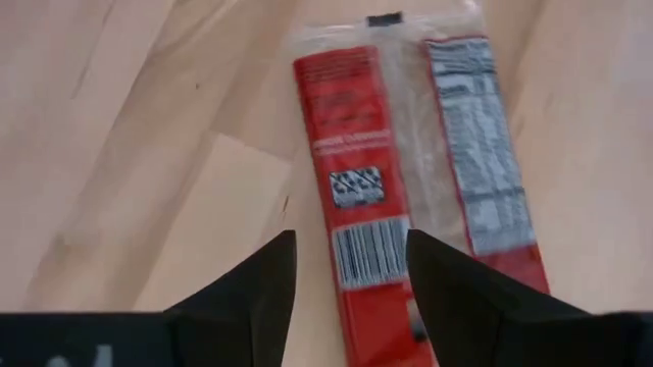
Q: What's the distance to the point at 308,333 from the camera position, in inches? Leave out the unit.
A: 6.2
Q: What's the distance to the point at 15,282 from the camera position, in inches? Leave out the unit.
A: 6.1
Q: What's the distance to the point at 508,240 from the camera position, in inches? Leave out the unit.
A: 6.2
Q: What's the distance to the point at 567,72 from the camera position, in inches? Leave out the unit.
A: 7.0
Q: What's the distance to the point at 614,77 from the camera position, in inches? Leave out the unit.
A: 7.0
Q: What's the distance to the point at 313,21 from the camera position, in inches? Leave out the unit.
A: 6.9
